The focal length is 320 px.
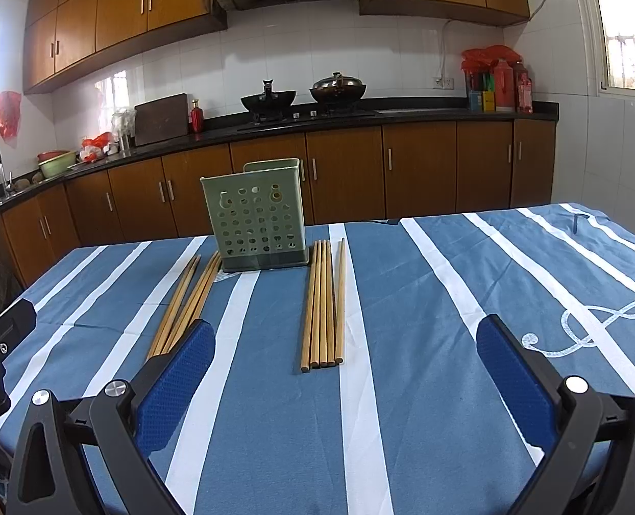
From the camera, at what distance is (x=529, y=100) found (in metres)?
1.386

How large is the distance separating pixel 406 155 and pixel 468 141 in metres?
0.364

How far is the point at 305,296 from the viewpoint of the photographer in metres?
0.375

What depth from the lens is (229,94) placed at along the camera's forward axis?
177.9cm

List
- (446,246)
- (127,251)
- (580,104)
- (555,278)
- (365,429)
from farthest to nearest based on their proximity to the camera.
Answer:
(580,104)
(127,251)
(446,246)
(555,278)
(365,429)

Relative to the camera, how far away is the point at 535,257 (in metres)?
0.376

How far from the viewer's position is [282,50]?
5.482ft

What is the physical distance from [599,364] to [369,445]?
0.728ft

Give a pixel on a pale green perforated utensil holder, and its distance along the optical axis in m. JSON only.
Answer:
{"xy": [259, 223], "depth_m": 0.415}

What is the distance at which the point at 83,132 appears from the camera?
178.3cm

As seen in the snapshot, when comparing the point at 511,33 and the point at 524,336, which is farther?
the point at 511,33

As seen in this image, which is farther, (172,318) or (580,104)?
(580,104)

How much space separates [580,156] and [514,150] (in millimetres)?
423

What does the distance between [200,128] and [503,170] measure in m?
1.858

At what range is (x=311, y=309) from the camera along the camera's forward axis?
34.3 centimetres

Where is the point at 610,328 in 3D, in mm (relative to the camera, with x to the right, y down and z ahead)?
(307, 87, 220)

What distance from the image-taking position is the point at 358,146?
1444mm

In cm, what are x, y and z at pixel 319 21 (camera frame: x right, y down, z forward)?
(-2.5, -148.8, 159.1)
